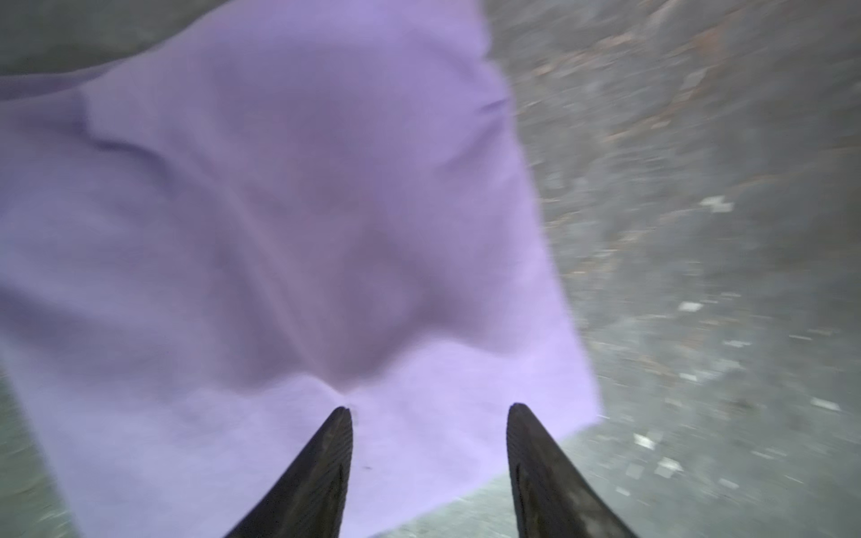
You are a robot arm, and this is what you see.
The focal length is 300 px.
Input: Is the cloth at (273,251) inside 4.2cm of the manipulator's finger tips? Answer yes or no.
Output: No
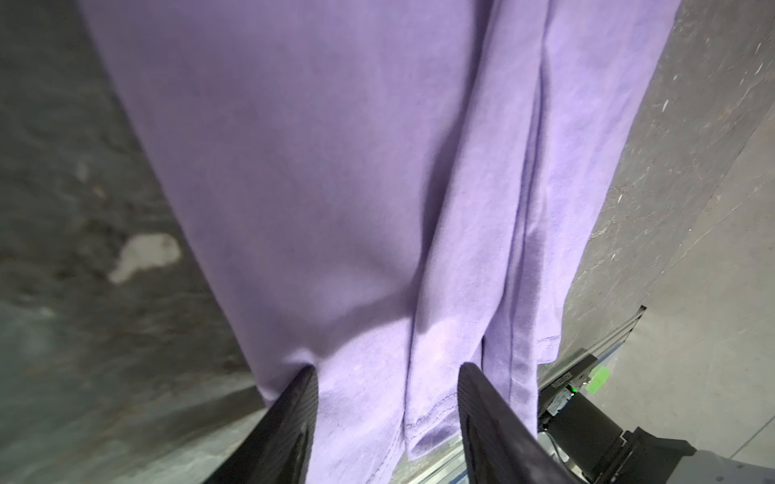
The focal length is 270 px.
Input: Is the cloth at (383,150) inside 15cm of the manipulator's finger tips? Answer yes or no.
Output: Yes
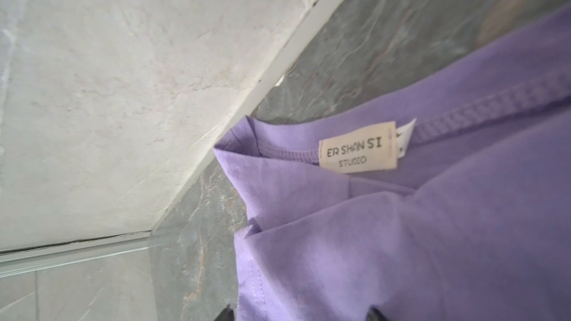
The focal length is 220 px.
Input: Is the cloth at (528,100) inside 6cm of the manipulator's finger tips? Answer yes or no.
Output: No
